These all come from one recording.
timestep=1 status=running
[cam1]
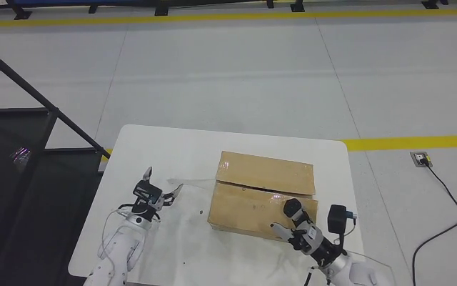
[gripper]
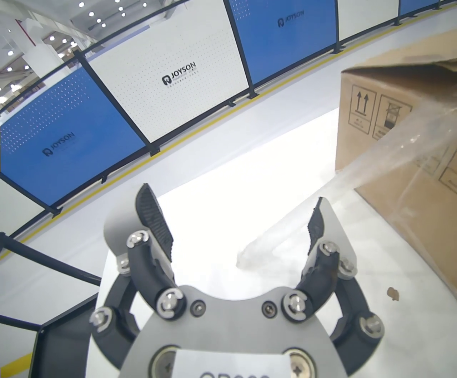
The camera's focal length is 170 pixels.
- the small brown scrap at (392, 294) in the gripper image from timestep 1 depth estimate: 0.165 m
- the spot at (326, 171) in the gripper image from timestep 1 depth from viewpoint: 0.299 m
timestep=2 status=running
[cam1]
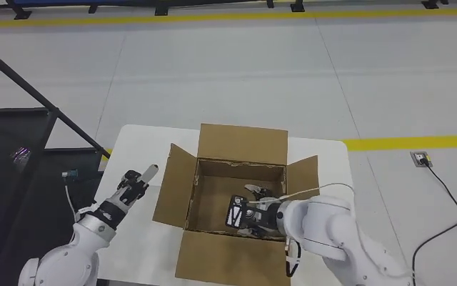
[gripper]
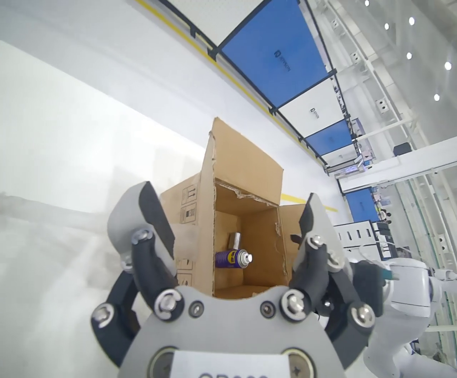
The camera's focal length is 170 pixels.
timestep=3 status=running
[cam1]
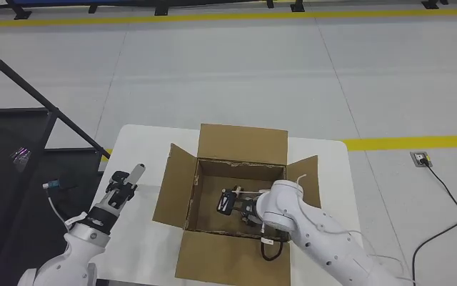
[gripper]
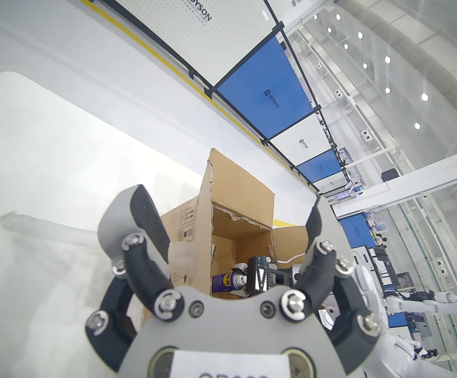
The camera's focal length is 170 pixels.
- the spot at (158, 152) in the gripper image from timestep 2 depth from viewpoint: 0.444 m
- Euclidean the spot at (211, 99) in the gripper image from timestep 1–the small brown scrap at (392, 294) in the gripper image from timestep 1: 2.261 m
